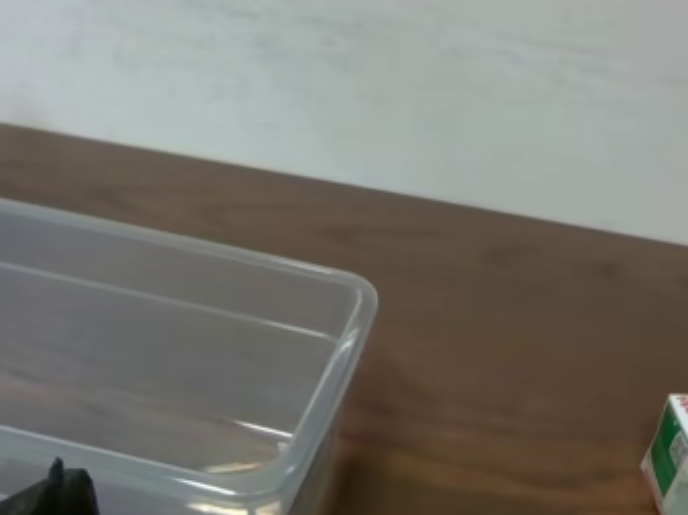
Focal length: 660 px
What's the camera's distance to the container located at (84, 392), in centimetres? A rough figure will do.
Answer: approximately 35 centimetres
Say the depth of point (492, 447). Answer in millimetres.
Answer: approximately 340 millimetres
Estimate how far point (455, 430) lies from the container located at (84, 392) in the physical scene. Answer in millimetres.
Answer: approximately 195 millimetres
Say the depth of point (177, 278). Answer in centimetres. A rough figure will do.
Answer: approximately 32 centimetres
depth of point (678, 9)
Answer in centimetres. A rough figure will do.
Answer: approximately 49 centimetres
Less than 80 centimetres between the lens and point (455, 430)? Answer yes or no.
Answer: yes
